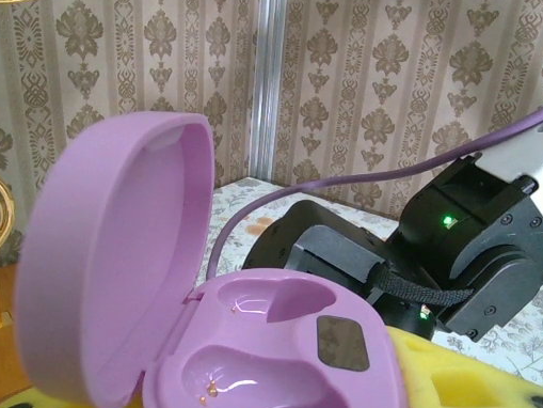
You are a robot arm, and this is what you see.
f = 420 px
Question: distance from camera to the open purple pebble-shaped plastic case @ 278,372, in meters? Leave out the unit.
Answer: 0.065

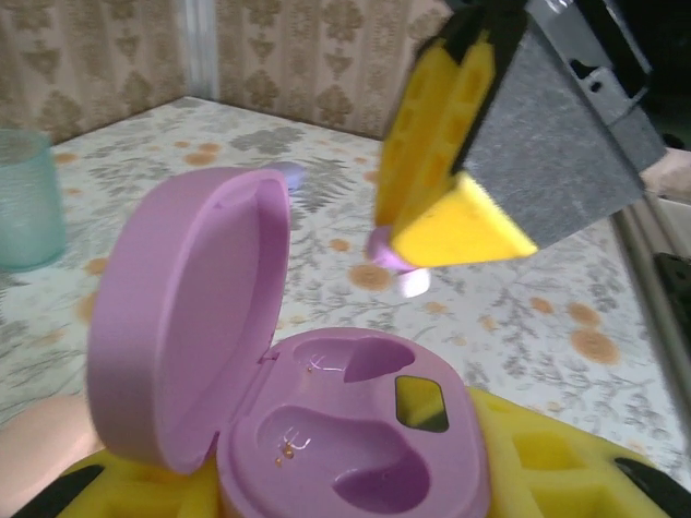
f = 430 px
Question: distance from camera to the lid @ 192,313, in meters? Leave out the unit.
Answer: 0.066

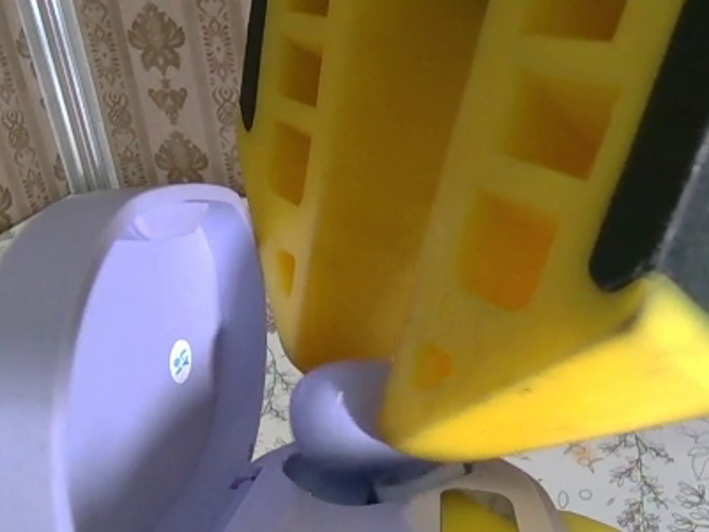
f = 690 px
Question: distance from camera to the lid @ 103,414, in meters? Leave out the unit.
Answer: 0.067

